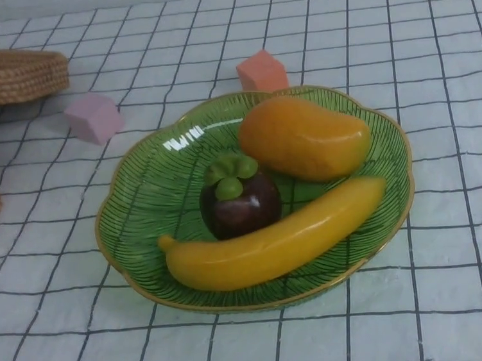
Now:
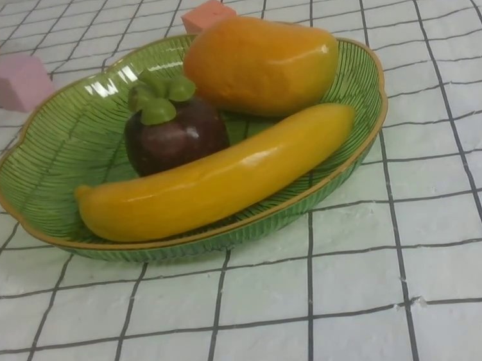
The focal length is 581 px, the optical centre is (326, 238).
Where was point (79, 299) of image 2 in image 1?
[170, 338]
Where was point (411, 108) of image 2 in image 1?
[432, 175]
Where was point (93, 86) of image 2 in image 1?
[168, 142]
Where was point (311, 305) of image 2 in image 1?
[349, 358]
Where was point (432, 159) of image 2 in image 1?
[447, 230]
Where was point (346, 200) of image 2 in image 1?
[377, 264]
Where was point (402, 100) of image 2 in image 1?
[425, 166]
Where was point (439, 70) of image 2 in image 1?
[457, 137]
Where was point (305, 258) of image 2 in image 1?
[344, 316]
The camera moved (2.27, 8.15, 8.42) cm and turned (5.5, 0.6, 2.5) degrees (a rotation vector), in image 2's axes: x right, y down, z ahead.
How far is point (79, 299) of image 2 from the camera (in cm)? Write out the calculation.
In image 1: (170, 338)
Lens distortion: small
Without the rotation = (170, 338) rotated by (-5.5, -0.6, -2.5) degrees = (166, 404)
Parallax in y = 404 - 299 = 105 px
Pixels from centre = 404 - 238 = 166 px
Depth = (focal length * move down - pixels from centre * move ahead) / parallax = (581 * 8.15 - 166 * 8.42) / 105 = (4735.15 - 1397.72) / 105 = 3337.43 / 105 = 31.8 cm
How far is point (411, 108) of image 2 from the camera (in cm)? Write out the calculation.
In image 1: (432, 175)
Lens distortion: small
Without the rotation = (432, 175) rotated by (-5.5, -0.6, -2.5) degrees = (423, 227)
Parallax in y = 227 - 108 = 119 px
Pixels from centre = 227 - 238 = -11 px
Depth = (focal length * move down - pixels from centre * move ahead) / parallax = (581 * 8.15 - (-11) * 8.42) / 119 = (4735.15 - (-92.62)) / 119 = 4827.77 / 119 = 40.6 cm
